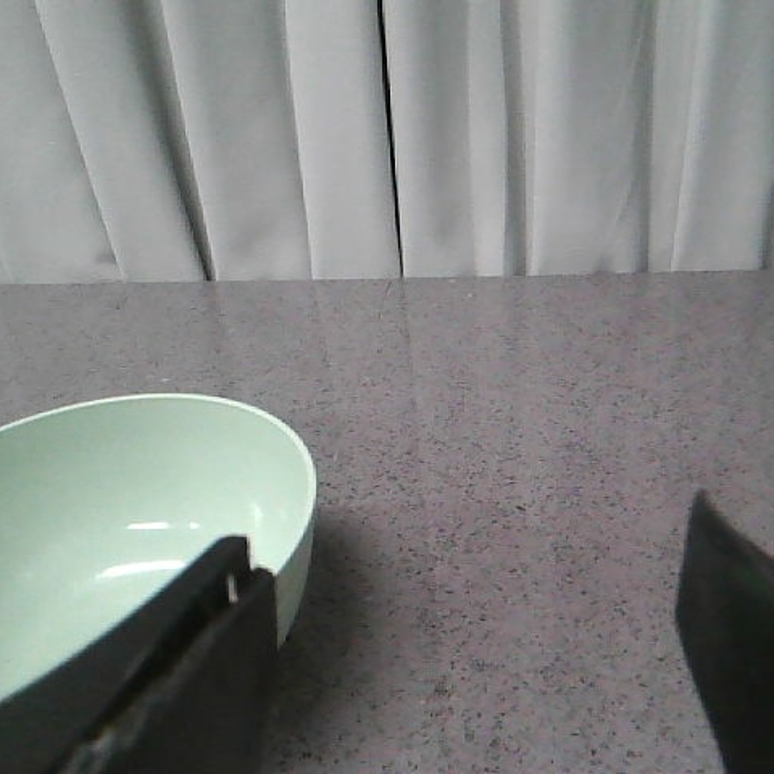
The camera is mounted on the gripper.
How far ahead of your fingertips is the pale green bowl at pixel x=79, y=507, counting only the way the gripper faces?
26.9 cm.
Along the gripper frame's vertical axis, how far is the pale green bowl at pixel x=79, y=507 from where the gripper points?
14.5 cm down.
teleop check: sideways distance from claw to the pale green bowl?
20.3 cm to the left.
